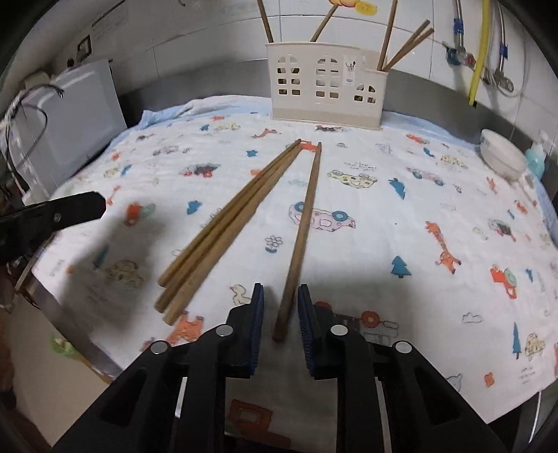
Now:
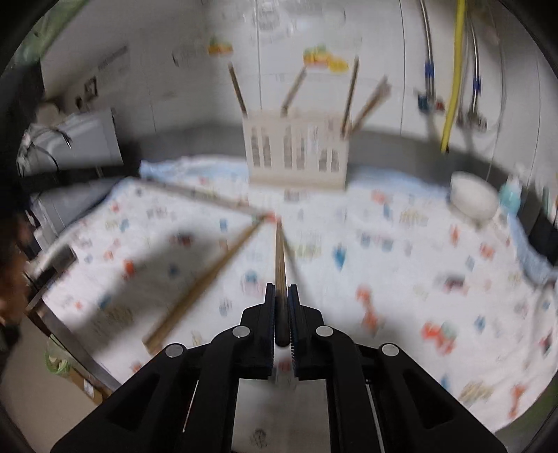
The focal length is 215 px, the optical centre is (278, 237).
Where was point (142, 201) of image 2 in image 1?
[147, 144]
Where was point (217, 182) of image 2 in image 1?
[234, 119]
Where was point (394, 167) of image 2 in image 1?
[423, 114]
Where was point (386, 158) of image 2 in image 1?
[416, 105]
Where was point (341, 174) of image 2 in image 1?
[377, 112]
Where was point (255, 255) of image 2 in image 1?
[300, 184]
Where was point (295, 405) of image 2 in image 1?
hidden
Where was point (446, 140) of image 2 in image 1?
[473, 94]
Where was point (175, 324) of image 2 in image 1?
[203, 274]
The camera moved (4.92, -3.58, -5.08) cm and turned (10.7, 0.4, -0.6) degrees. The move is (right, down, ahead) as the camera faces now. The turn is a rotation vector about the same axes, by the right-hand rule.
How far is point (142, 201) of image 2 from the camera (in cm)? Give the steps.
Match in image 1: (147, 144)
Lens distortion: too large to triangulate
Depth by eye: about 40.7 cm
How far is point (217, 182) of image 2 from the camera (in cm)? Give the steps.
Match in image 1: (234, 119)
Lens distortion: too large to triangulate
Depth by eye: about 44.5 cm
